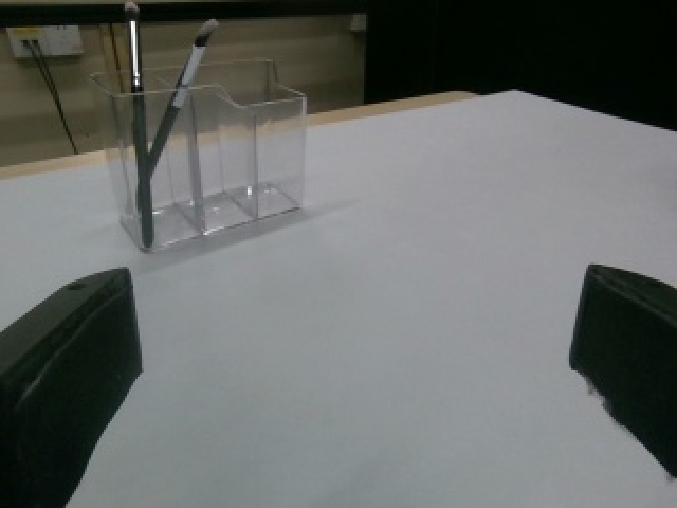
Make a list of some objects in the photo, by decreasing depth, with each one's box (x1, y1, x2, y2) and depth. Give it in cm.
1. white wall socket: [6, 25, 83, 59], 124.2 cm
2. clear plastic organizer: [91, 59, 307, 252], 30.0 cm
3. makeup brush: [125, 2, 154, 248], 29.1 cm

